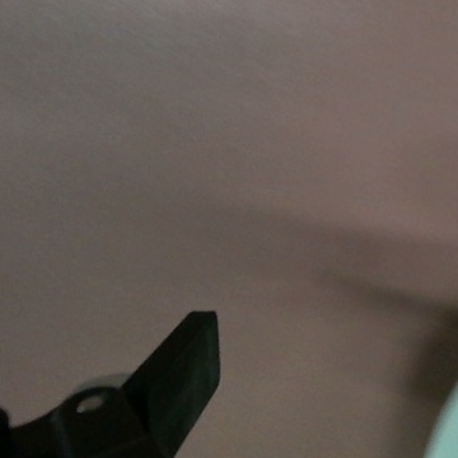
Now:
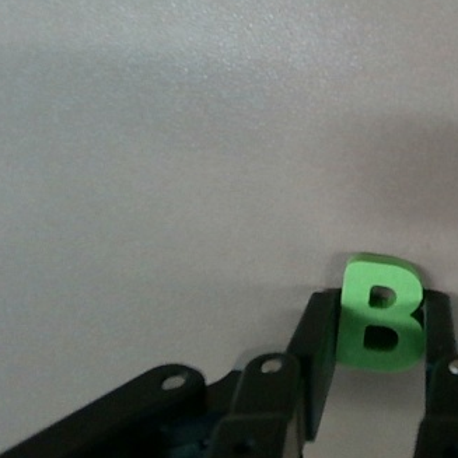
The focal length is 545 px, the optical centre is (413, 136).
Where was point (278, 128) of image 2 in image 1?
out of view
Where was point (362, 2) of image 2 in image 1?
out of view
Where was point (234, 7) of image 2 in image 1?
out of view
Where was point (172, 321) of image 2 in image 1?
out of view
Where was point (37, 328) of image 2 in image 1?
out of view
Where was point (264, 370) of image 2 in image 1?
on the gripper
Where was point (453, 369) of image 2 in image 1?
on the gripper
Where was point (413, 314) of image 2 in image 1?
moved
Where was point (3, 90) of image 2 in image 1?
out of view
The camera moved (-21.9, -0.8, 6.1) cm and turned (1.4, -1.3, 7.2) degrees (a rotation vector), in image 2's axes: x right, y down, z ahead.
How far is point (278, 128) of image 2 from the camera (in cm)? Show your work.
Same point in image 1: out of view, so can't triangulate
Depth by eye ≈ 15.8 cm
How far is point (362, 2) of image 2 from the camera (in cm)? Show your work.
Same point in image 1: out of view, so can't triangulate
Depth by eye ≈ 15.5 cm
